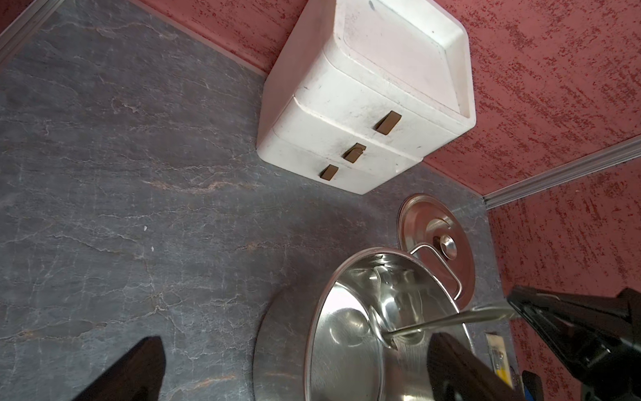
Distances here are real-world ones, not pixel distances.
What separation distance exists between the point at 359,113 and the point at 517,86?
1.373ft

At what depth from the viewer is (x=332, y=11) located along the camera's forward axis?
336 mm

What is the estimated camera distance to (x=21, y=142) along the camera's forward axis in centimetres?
31.5

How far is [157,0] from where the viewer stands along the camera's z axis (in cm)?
49.1

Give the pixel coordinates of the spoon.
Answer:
[451, 322]

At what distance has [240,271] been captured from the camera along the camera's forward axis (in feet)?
1.376

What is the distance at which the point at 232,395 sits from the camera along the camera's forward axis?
1.186 feet

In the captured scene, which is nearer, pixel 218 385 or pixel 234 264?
pixel 218 385

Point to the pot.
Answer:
(313, 330)

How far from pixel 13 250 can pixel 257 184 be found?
0.318 m

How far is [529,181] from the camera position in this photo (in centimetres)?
86.5

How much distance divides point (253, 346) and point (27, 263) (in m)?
0.289

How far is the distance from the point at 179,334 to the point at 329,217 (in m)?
0.314

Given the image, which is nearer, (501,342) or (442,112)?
(442,112)

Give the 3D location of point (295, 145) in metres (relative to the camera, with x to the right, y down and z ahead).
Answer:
(-0.045, -0.088, 0.466)

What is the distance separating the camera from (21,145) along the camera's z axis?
31.3 cm

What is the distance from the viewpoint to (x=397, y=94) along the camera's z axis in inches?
14.71

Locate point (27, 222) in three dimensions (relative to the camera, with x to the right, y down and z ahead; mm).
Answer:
(-345, 25, 295)

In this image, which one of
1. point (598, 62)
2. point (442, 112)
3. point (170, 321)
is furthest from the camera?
point (598, 62)
